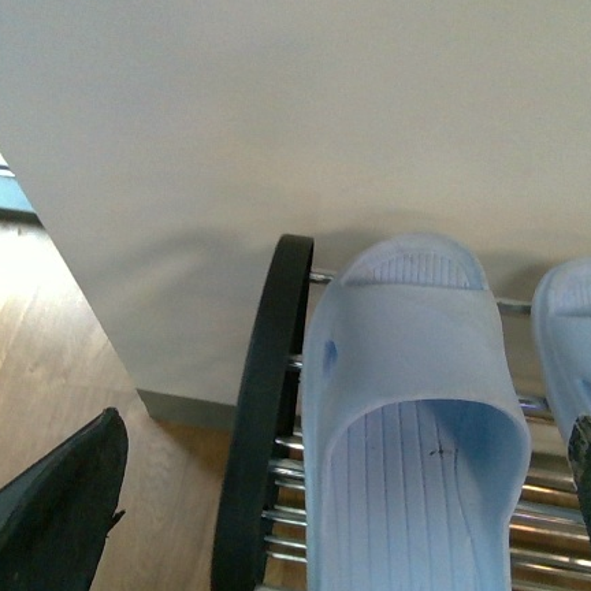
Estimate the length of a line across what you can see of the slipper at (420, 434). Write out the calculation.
True size: about 9.5 cm
Endpoints: (304, 436), (528, 433)
Apparent size = sqrt((528 - 304)^2 + (436 - 433)^2) = 224 px
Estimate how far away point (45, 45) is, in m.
0.259
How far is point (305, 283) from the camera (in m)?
0.263
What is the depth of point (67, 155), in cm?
32.3
